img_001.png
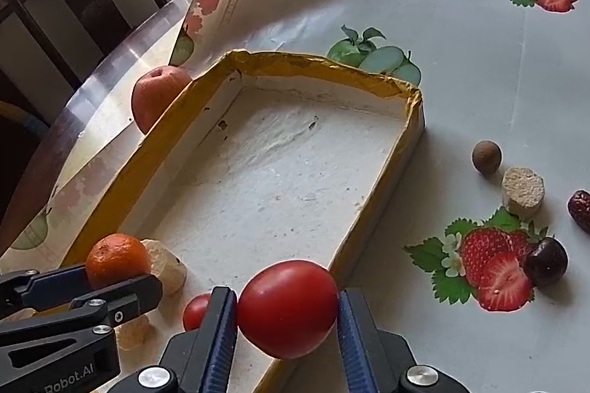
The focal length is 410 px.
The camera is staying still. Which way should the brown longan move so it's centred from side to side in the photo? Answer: left
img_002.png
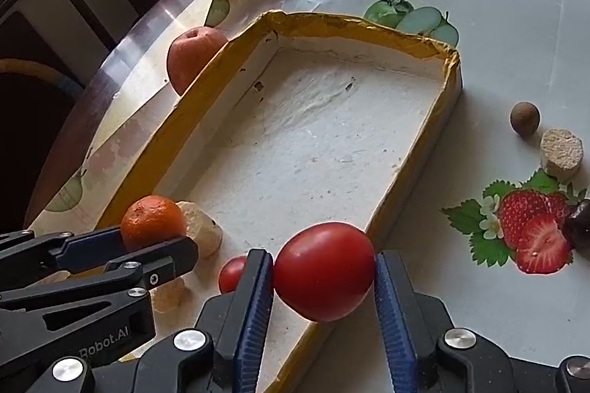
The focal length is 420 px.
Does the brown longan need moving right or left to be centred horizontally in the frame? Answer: left
